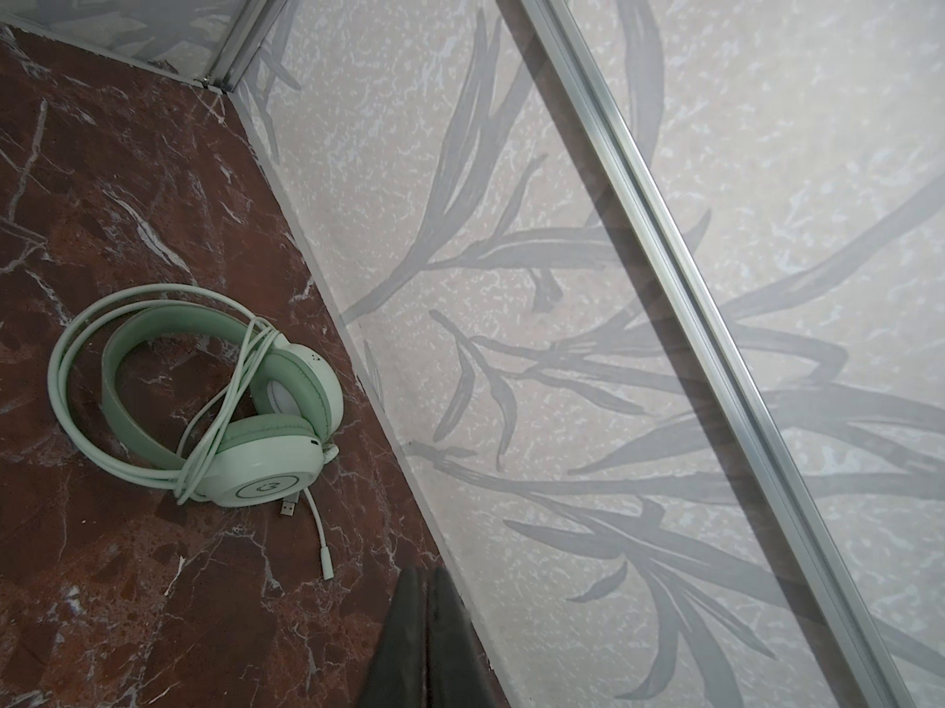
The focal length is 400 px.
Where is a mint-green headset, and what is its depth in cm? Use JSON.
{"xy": [258, 459], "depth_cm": 31.0}
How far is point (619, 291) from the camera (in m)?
0.411
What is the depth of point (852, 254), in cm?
31.9
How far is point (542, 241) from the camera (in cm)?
43.9
